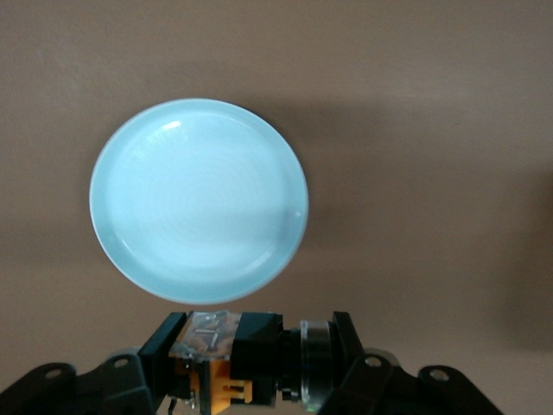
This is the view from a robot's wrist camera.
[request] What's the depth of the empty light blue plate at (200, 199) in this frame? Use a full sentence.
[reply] In this image, the depth of the empty light blue plate at (200, 199) is roughly 302 mm.
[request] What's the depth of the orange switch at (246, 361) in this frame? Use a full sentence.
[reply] In this image, the depth of the orange switch at (246, 361) is roughly 123 mm.
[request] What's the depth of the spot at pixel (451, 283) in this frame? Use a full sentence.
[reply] In this image, the depth of the spot at pixel (451, 283) is roughly 386 mm.
